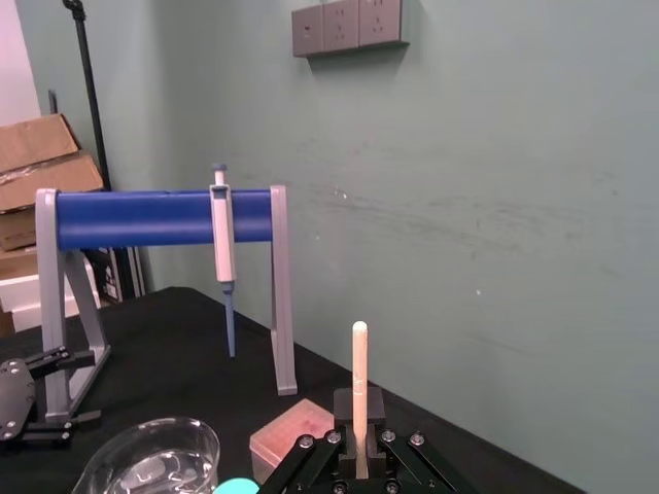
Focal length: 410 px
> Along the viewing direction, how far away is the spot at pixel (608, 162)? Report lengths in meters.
0.559
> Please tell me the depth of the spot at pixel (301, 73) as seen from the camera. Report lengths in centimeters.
89.5
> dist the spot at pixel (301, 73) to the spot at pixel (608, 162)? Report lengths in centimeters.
62.6
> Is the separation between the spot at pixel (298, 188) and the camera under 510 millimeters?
No.
